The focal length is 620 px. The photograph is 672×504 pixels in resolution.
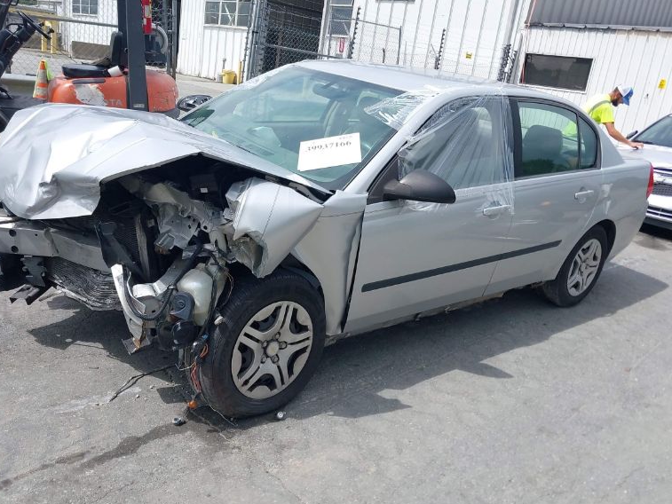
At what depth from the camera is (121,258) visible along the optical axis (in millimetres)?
3093

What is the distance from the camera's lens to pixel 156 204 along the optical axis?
3.27 meters

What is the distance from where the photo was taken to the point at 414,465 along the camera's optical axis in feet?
10.1

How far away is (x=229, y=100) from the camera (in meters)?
4.42

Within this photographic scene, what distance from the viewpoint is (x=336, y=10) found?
1749 cm

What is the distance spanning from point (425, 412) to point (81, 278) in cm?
203

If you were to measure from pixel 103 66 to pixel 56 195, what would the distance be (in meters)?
5.06

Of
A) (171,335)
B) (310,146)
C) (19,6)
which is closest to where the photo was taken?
(171,335)

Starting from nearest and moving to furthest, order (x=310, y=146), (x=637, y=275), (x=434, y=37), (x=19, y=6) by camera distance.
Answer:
(x=310, y=146), (x=637, y=275), (x=19, y=6), (x=434, y=37)

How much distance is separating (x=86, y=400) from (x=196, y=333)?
2.48 ft

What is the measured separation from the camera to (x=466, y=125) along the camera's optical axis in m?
3.93

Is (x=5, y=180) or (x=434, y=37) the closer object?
(x=5, y=180)

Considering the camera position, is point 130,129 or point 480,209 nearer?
point 130,129

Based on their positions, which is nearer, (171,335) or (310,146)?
(171,335)

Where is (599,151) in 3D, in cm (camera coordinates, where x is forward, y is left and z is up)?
(503, -211, 81)

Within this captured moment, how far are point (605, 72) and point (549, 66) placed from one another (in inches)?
50.3

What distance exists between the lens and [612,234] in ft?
17.7

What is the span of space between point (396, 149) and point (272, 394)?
58.7 inches

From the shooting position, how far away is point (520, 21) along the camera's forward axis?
1359 centimetres

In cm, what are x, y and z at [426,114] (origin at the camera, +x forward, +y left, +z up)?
(365, -53, 80)

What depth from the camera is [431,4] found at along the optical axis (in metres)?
14.9

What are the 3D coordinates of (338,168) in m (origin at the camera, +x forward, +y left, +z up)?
(3.42, -0.01, 0.46)

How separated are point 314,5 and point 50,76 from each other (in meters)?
16.3
